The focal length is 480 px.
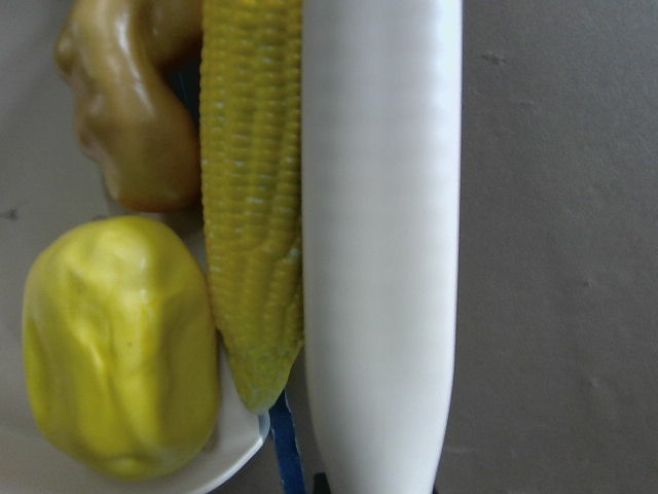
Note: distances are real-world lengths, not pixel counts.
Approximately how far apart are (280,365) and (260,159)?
6.5 centimetres

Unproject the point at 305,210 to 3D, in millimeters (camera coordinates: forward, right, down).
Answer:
(115, -6, -8)

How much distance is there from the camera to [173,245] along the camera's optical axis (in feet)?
0.525

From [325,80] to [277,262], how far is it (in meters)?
0.051

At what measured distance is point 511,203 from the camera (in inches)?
7.29

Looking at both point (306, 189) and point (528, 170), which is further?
point (528, 170)

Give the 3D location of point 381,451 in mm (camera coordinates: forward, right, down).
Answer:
(108, 12, 47)

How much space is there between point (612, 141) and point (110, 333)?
0.189 metres

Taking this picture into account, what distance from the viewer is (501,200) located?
18.5 centimetres

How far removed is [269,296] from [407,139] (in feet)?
0.202

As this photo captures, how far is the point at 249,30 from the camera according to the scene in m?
0.120

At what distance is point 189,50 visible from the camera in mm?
154

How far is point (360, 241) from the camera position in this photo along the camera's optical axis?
0.105 meters

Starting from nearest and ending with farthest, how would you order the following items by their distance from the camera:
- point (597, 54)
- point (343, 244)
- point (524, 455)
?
point (343, 244) < point (597, 54) < point (524, 455)

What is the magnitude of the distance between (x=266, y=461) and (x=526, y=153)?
167 millimetres

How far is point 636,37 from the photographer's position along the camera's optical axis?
0.173 metres

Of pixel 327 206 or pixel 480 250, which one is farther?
pixel 480 250

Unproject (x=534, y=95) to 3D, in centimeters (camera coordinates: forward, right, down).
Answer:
(17.9, 7.7, -5.7)

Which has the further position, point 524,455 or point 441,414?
point 524,455

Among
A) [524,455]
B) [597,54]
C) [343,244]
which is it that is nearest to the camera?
[343,244]

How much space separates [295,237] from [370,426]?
0.172ft

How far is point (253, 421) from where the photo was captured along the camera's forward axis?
0.649 ft

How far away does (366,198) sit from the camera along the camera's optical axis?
4.11 inches
